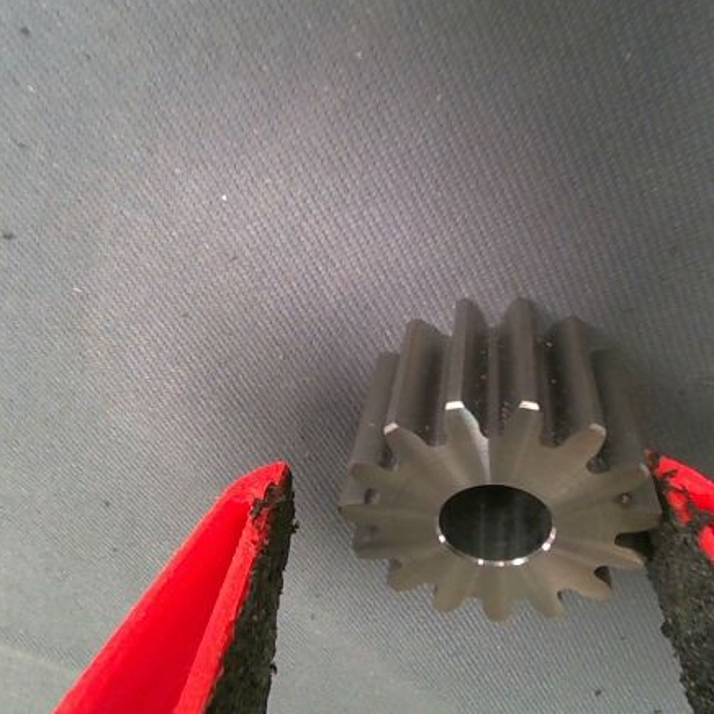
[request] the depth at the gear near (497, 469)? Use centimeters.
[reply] about 7.5 cm
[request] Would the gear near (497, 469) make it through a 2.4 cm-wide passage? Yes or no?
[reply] no
